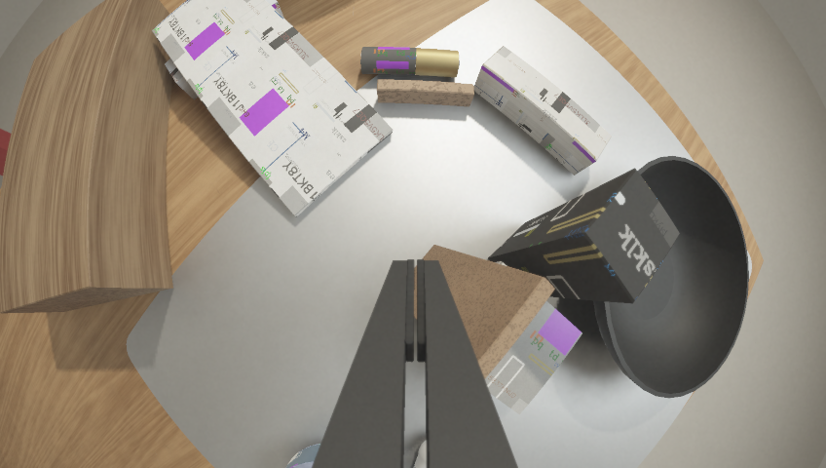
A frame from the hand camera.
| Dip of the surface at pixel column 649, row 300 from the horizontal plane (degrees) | 0 deg |
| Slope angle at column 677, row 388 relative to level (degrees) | 76 deg |
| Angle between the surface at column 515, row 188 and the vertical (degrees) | 90 deg |
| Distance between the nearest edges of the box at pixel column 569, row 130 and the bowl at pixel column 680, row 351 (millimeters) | 24 mm |
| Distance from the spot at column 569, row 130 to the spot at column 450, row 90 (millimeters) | 84 mm |
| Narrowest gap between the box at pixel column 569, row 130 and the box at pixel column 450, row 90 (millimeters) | 7 mm |
